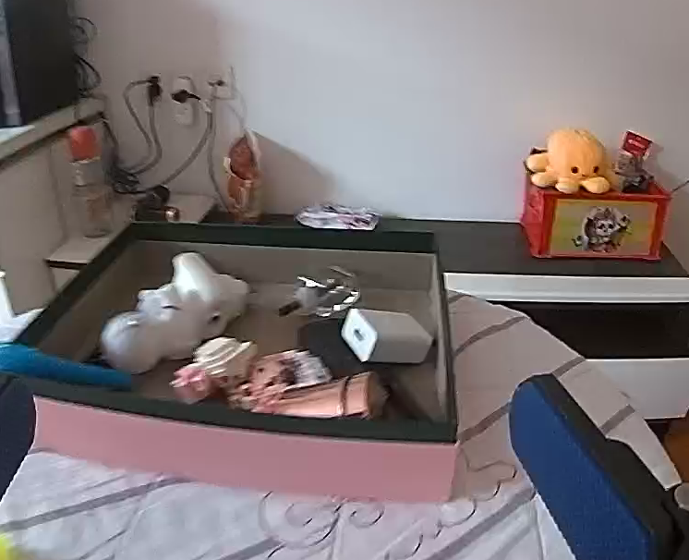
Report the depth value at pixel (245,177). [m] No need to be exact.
The depth is 1.33 metres.
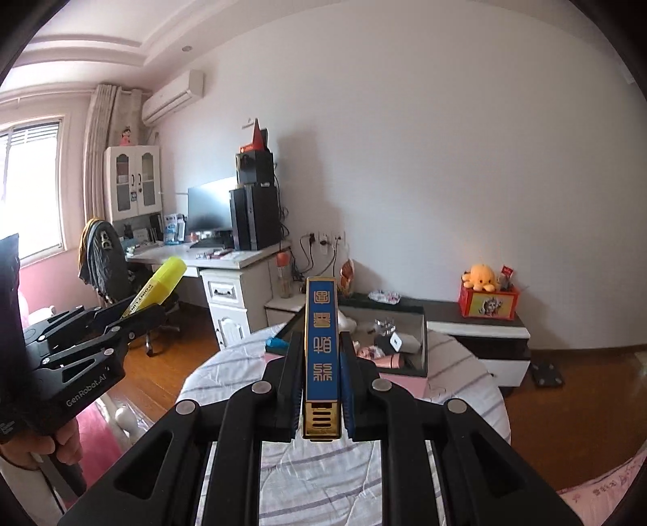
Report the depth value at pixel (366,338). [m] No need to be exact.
The depth is 0.52 metres.
